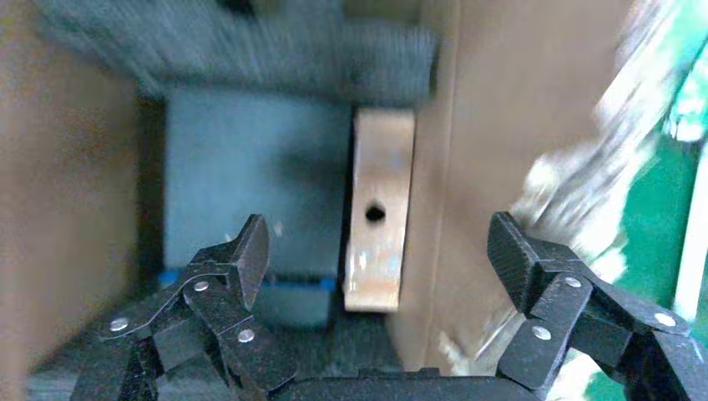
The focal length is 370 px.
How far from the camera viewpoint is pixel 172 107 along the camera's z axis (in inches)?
12.25

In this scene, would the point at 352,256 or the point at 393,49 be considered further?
the point at 352,256

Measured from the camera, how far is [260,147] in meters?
0.325

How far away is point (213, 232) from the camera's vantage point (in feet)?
1.099

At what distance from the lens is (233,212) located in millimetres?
334

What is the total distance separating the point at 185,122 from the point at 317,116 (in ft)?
0.375

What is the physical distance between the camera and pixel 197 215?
1.086ft

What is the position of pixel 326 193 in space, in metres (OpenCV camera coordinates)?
(-0.028, -0.011, 0.342)

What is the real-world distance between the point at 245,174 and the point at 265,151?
0.088 ft

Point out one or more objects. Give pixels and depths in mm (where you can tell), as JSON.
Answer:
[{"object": "carton wall", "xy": [467, 167]}, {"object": "cardboard box", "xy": [379, 150], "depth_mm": 314}]

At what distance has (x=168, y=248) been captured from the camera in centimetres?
33.4

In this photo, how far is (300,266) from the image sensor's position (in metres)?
0.351

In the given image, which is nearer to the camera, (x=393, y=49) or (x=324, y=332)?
(x=393, y=49)

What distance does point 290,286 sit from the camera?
0.342 m

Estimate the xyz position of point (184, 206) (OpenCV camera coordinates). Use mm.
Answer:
(-155, 2, 328)

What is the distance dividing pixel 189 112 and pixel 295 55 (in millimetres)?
127

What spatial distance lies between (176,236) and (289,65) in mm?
193
